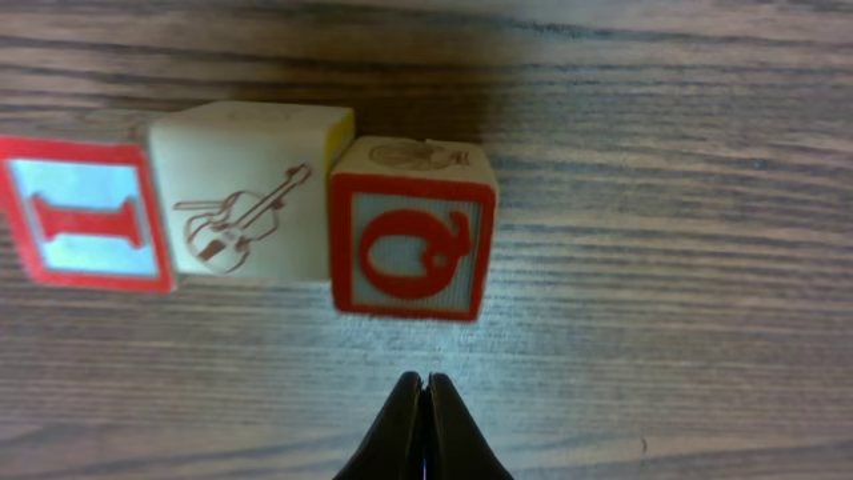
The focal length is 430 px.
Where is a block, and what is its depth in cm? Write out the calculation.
Location: (413, 187)
Edge pixels: (330, 222), (491, 233)
Span in the image = √((491 − 330)² + (233 − 222)²) = 161 px
Real span ≈ 2.9 cm
Distance = focal length × real span / span in the image = 430 × 2.9 / 161 = 7.7 cm
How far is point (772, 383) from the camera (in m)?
0.128
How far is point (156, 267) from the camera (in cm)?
8.2
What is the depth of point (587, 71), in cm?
9.4
